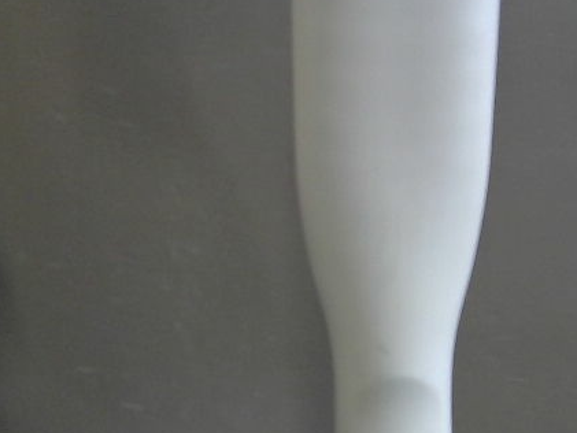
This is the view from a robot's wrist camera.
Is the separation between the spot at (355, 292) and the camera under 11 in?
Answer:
Yep.
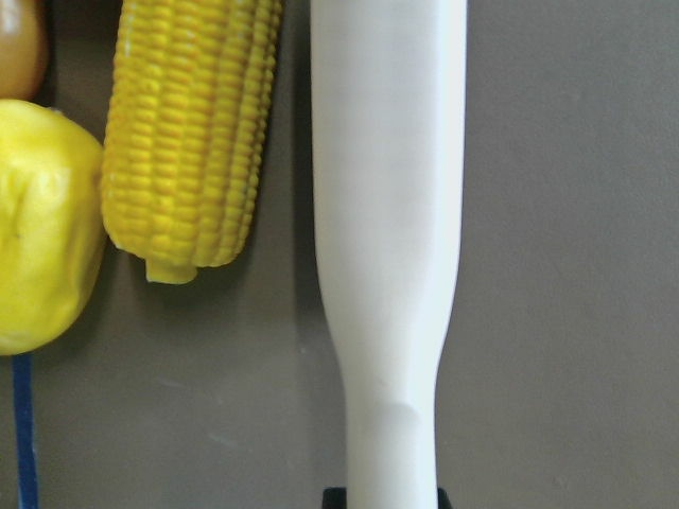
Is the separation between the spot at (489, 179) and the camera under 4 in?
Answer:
Nope.
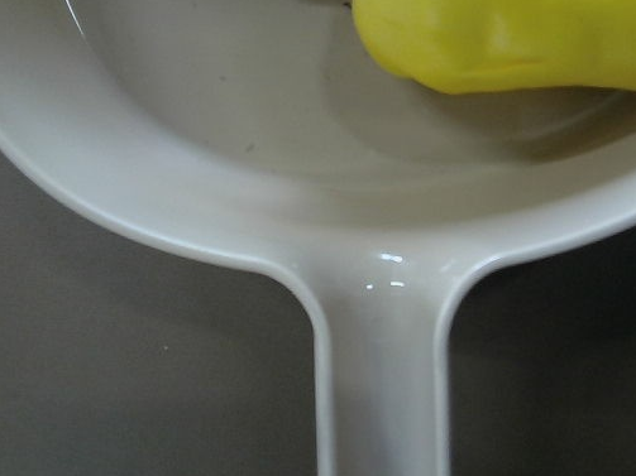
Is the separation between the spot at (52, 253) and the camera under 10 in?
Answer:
Yep.
